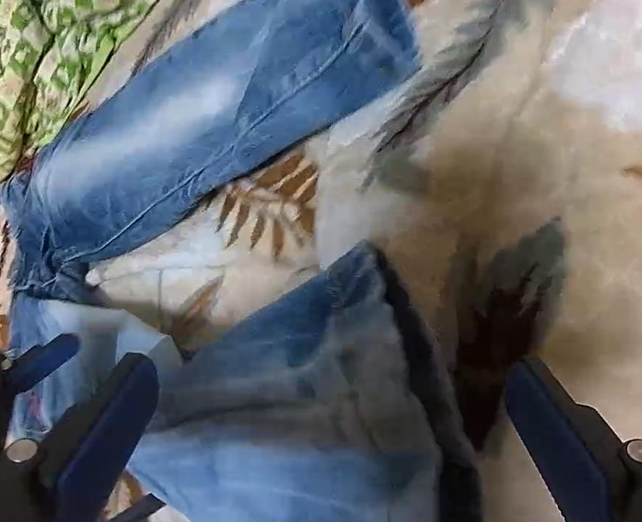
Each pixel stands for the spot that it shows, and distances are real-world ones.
d(the point at (429, 229), the point at (135, 293)): 26.5 cm
the point at (429, 229) observed depth: 16.3 cm
the point at (14, 455) z-depth: 6.4 cm
the point at (514, 310) z distance from camera: 18.0 cm
closer to camera (the point at (489, 98) vs the point at (200, 235)): the point at (489, 98)
the point at (514, 310) distance from the point at (75, 436): 17.0 cm
the point at (14, 455) → the point at (200, 235) length: 24.9 cm
